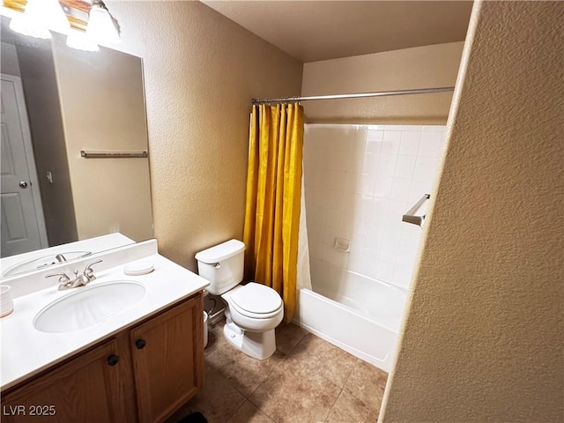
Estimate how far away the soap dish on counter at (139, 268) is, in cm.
137.1
